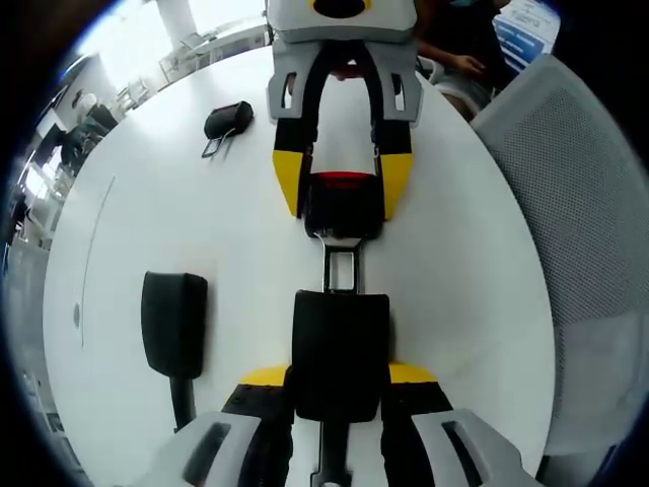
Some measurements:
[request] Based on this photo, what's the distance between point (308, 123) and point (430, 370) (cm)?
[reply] 18
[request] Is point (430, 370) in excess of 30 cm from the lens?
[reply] no
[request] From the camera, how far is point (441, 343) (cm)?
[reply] 12
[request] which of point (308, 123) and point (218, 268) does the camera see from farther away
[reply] point (218, 268)
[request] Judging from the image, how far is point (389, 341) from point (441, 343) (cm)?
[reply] 4
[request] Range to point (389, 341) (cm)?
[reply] 12
